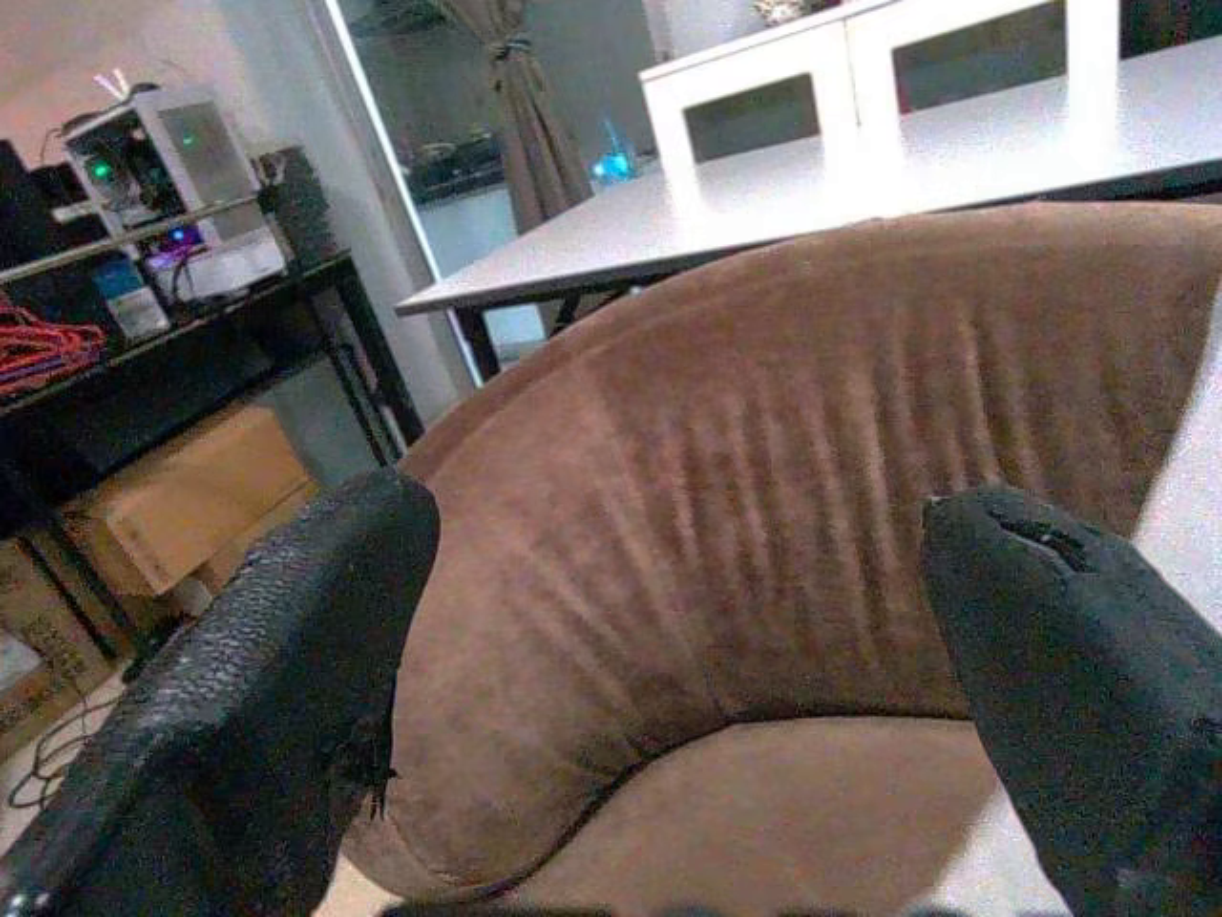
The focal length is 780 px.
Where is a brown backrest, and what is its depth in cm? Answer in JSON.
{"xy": [680, 497], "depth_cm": 62.2}
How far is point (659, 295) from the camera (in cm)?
67.5
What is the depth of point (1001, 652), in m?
0.081
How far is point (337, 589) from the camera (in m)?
0.071
